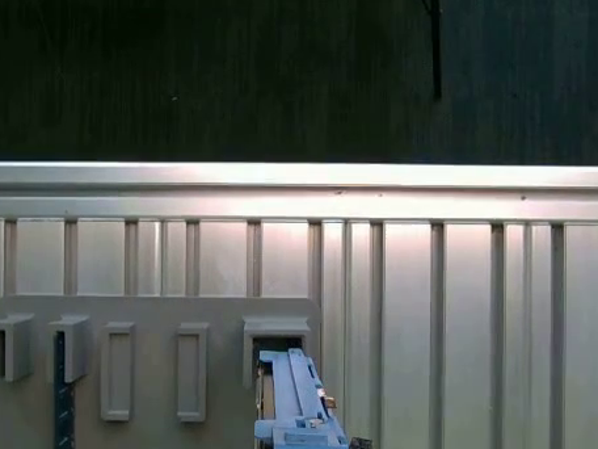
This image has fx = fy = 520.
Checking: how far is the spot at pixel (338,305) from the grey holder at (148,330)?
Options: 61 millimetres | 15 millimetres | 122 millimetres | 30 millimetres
122 millimetres
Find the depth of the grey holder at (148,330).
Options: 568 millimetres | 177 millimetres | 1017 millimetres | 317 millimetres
317 millimetres
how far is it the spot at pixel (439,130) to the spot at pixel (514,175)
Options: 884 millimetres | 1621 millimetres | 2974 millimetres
884 millimetres
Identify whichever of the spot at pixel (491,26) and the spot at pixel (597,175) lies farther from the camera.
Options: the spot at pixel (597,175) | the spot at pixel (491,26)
the spot at pixel (491,26)
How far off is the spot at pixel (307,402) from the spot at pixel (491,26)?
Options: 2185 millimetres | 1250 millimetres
1250 millimetres
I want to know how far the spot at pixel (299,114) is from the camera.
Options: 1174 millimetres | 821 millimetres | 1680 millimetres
1174 millimetres
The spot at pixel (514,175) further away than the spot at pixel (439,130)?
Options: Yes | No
No
